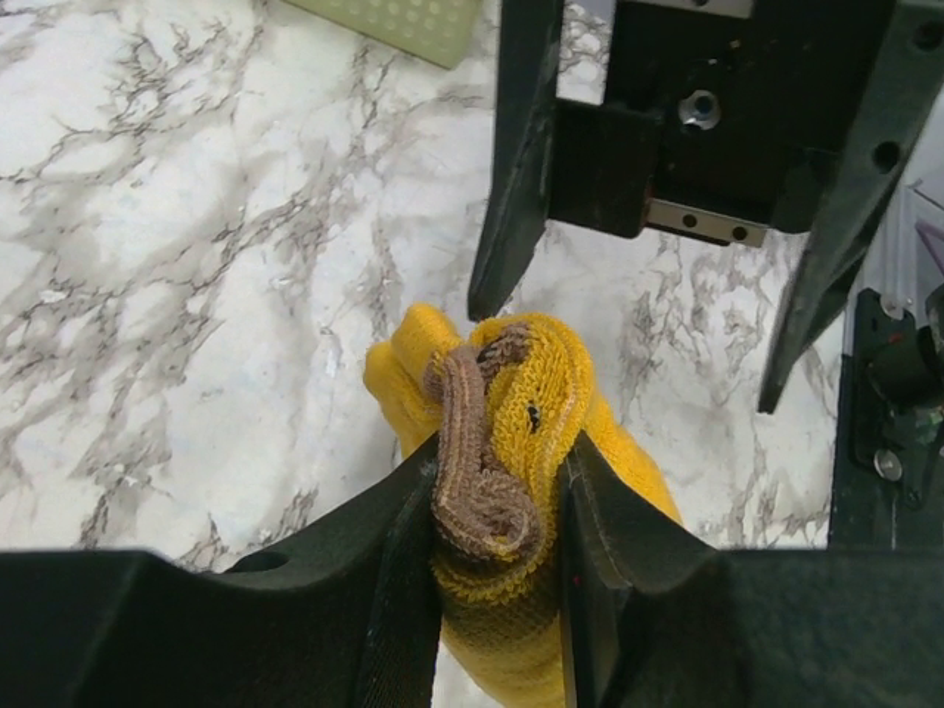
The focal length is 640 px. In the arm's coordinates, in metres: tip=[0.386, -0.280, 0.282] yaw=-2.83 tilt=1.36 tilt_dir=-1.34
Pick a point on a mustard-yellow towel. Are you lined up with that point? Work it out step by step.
Mustard-yellow towel: pixel (502, 634)
Going straight down, the gripper lands at: (505, 441)
Error right in the image ~ -0.007 m
Error up in the image ~ -0.044 m
Image right, in the arm's axes = (cos(yaw), sin(yaw)) = (cos(-2.83), sin(-2.83)) = (-0.952, -0.307)
Image up, in the arm's axes = (-sin(yaw), cos(yaw)) = (0.307, -0.952)
Move = error right * image right + error up * image up = -0.007 * (-0.952, -0.307) + (-0.044) * (0.307, -0.952) = (-0.007, 0.044) m
Target = tip + move = (0.386, -0.280) + (-0.007, 0.044) = (0.379, -0.236) m
Distance to move = sqrt((-0.007)**2 + 0.044**2) = 0.045 m
Lined up (within 0.02 m)? 0.045 >= 0.02, so no
